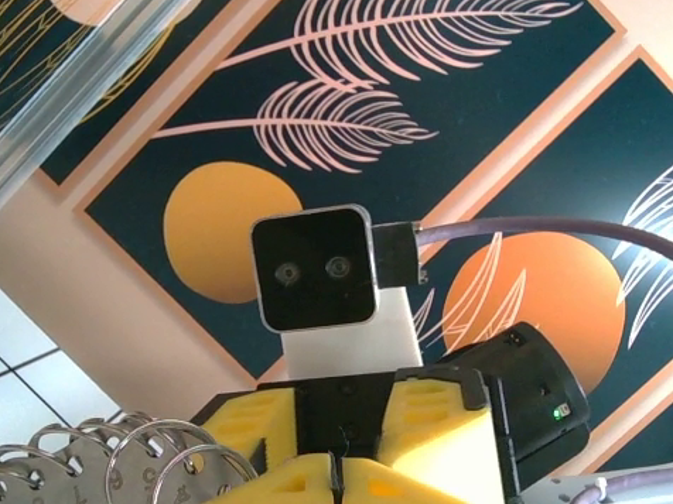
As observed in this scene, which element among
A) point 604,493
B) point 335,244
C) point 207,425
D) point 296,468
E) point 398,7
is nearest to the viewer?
point 296,468

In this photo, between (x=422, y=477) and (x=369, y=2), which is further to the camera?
(x=369, y=2)

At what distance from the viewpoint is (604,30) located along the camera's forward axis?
0.678 meters

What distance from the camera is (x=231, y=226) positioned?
703 mm

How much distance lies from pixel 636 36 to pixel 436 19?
23.8 cm

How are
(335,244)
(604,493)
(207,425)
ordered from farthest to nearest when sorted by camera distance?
(604,493), (335,244), (207,425)

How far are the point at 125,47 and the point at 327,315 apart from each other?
0.601m

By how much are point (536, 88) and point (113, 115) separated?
516mm

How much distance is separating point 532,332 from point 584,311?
488mm

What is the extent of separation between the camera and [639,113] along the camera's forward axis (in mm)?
684

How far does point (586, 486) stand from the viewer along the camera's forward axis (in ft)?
1.047

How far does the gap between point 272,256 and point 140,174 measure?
558 millimetres

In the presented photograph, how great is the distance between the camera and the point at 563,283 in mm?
699

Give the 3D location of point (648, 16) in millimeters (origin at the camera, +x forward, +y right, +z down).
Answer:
(676, 367, -277)

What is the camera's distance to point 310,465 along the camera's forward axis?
8.4 cm

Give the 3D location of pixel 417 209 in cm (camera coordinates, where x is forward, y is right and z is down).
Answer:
(69.7, 10.0, -5.2)

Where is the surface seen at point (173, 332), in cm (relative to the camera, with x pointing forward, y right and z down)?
(70.8, -20.9, 10.3)

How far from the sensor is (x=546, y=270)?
2.292 ft

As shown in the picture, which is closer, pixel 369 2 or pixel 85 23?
pixel 85 23

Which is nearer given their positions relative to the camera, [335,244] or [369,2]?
[335,244]

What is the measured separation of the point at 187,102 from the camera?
693 millimetres

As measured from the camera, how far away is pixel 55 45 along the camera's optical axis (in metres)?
0.620

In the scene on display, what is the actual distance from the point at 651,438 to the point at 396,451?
74.4cm
